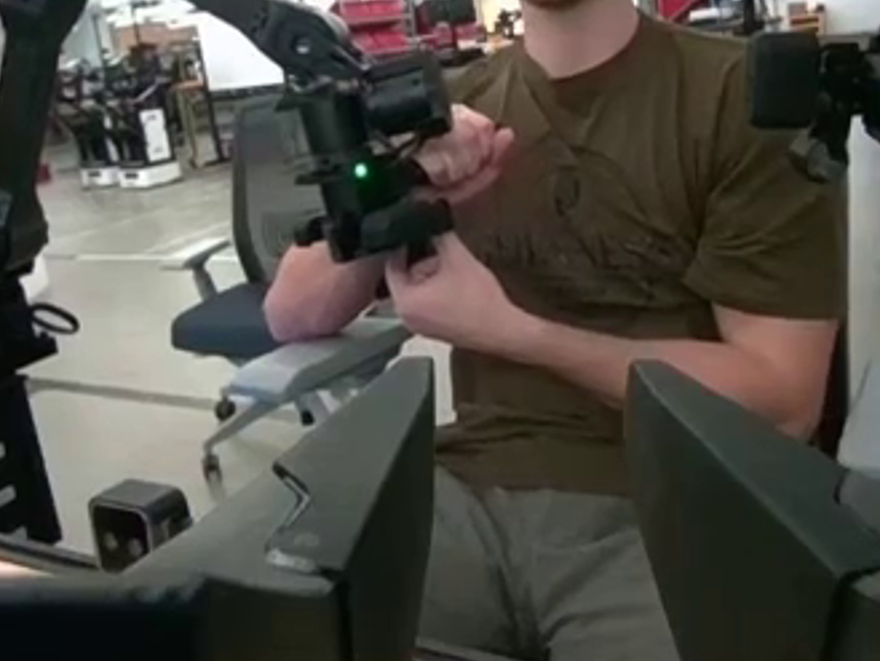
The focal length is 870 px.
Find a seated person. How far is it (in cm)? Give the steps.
Pixel: (592, 210)
Edge pixels: (420, 153), (835, 325)
Size in the image = √((835 − 420)² + (325 − 153)²) = 449 px
Physical size ≈ 30.8 cm
Depth = focal length × physical size / size in the image = 870 × 30.8 / 449 = 59.7 cm
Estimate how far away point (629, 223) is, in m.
0.63
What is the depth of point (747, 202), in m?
0.59
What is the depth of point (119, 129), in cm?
433.8
